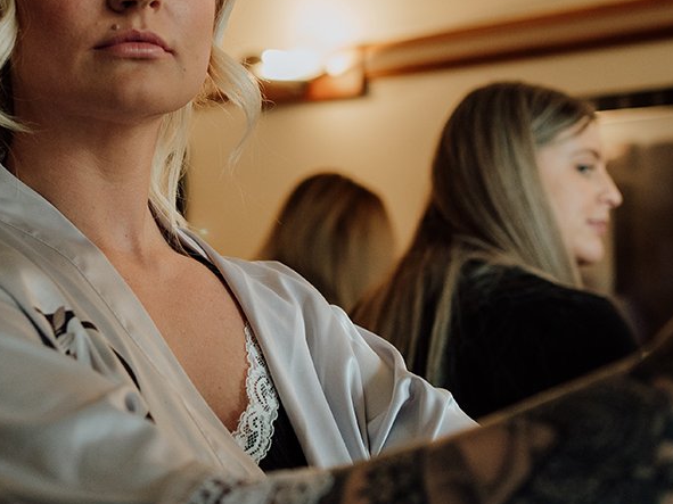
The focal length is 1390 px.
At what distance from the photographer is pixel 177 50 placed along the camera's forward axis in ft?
3.91

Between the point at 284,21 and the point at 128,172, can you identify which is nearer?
the point at 128,172

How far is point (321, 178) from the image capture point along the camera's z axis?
3.14 meters

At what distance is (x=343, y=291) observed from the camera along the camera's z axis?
9.95 ft

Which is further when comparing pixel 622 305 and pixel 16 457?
pixel 622 305

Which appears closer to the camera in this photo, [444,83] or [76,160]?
[76,160]

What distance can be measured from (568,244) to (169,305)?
1.41 metres

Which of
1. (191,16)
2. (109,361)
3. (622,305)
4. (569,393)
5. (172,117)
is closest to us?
(569,393)

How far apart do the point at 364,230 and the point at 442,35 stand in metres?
1.61

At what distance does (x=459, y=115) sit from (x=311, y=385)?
4.43 feet

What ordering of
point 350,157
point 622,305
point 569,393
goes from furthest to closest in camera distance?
1. point 350,157
2. point 622,305
3. point 569,393

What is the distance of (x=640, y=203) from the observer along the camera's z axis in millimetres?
3971

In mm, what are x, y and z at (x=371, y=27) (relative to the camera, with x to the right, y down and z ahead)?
(125, -796, 4904)

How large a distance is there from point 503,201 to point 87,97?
1.36m

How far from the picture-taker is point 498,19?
14.4 feet

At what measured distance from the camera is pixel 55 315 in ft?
3.36

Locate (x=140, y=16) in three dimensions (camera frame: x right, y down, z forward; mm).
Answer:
(-165, -199, 1164)

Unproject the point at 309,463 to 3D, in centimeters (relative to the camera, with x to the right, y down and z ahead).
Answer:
(-2, 18, 122)

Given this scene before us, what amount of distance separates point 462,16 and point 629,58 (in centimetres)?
71

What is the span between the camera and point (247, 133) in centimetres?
156

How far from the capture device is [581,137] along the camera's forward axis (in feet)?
8.48

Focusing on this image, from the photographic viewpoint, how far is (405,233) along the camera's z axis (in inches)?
189

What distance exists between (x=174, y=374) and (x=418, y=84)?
145 inches
